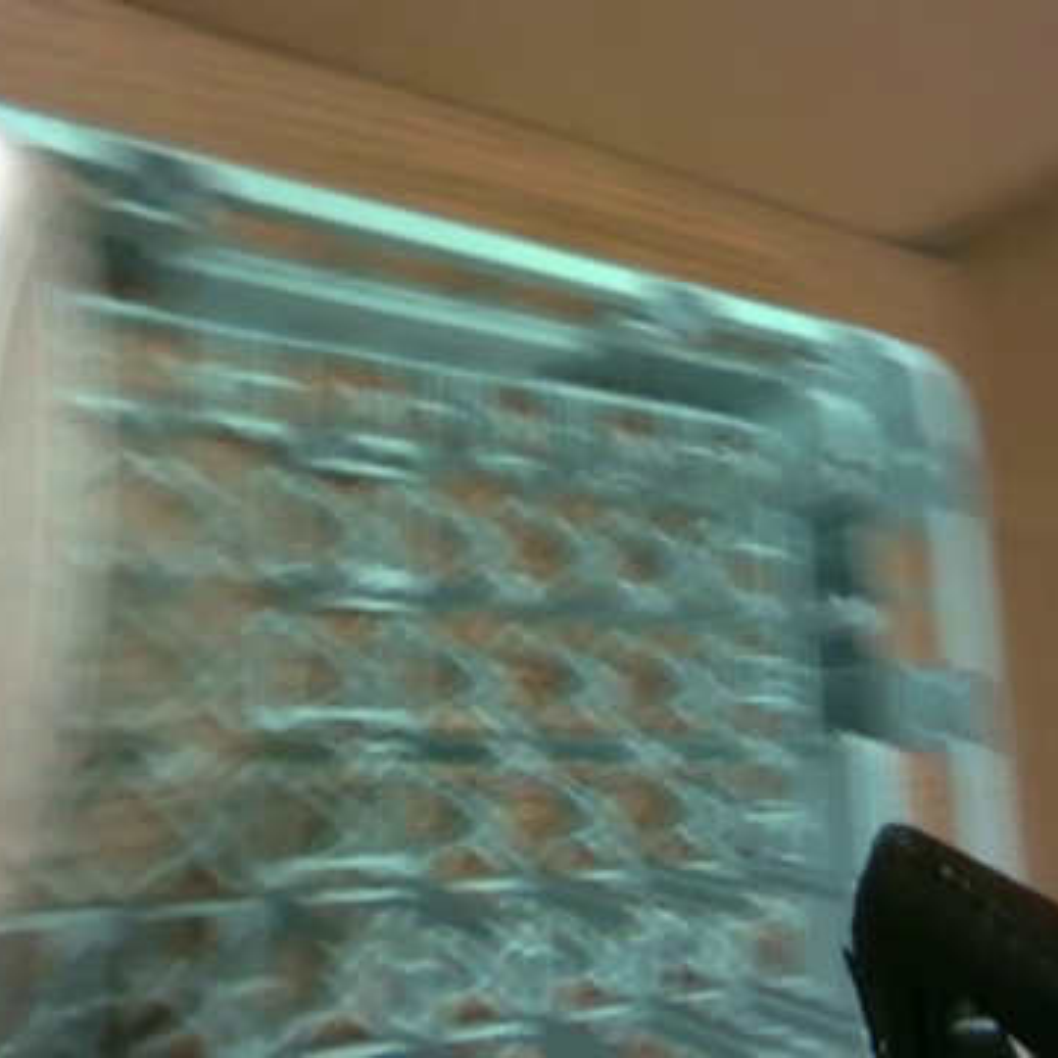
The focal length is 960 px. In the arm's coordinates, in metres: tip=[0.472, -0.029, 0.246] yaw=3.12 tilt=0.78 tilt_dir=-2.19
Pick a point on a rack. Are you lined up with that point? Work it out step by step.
Rack: pixel (495, 648)
Going straight down, the gripper lands at: (33, 758)
Offset right in the picture ≈ 0.168 m
Offset up in the picture ≈ 0.041 m
Picture right, in the arm's axes = (cos(yaw), sin(yaw)) = (cos(3.12), sin(3.12)) = (-1.000, 0.022)
Picture up, in the arm's axes = (-sin(yaw), cos(yaw)) = (-0.022, -1.000)
Move = offset right × picture right + offset up × picture up = 0.168 × (-1.000, 0.022) + 0.041 × (-0.022, -1.000) = (-0.169, -0.037) m
Target = tip + move = (0.472, -0.029) + (-0.169, -0.037) = (0.303, -0.066) m
Length of the move = √((-0.169)² + (-0.037)²) = 0.173 m
Lined up (within 0.02 m)? 0.173 ≥ 0.02, so no
